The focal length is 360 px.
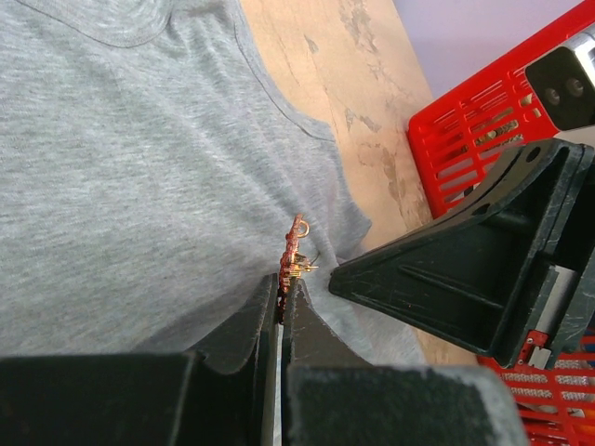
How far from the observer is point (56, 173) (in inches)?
5.18

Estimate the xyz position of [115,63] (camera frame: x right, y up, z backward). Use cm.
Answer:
(-8.5, 7.4, -16.2)

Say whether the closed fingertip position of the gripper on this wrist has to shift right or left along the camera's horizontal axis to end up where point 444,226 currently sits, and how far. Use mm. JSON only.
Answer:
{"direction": "right", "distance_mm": 77}

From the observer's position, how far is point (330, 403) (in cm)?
3.0

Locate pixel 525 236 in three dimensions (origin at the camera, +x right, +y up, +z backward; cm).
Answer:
(10.1, -0.5, -16.3)

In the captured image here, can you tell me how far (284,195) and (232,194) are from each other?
41mm

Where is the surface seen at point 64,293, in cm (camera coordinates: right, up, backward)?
(-8.2, -2.3, -12.3)

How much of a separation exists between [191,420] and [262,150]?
0.20m

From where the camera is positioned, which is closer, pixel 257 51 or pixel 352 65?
pixel 257 51

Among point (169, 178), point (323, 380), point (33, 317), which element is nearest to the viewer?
point (323, 380)

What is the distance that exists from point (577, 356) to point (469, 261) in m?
0.25

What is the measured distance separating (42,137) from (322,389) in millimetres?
148

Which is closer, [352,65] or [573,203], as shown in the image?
[573,203]

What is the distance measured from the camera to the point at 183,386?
1.36 inches

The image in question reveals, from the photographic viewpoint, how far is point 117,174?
14.9cm

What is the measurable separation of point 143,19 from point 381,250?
16.7 centimetres

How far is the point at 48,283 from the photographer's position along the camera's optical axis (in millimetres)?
120

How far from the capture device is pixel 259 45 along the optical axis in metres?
0.26

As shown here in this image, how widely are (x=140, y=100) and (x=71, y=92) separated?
0.097 feet

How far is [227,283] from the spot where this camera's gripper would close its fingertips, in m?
0.04

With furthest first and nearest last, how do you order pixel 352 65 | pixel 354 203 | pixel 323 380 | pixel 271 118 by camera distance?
pixel 352 65 → pixel 354 203 → pixel 271 118 → pixel 323 380

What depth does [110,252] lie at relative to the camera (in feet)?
0.45

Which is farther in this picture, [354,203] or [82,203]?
[354,203]

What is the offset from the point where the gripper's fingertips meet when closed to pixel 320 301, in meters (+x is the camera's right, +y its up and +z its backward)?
(0.018, -0.021, -0.068)

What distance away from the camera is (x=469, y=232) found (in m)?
0.17

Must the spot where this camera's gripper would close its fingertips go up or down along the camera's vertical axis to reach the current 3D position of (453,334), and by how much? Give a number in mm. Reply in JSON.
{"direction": "down", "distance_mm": 27}

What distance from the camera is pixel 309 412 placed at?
30 millimetres
